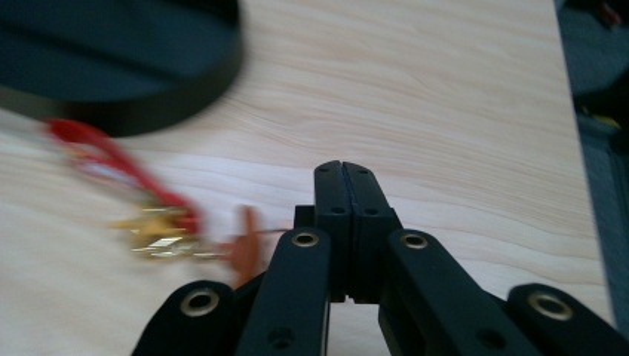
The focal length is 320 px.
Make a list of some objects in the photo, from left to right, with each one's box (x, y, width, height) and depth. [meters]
1. black round tray: [0, 0, 243, 136], 0.218 m
2. red strap: [46, 119, 153, 115], 0.178 m
3. gold star keychain: [110, 205, 89, 53], 0.158 m

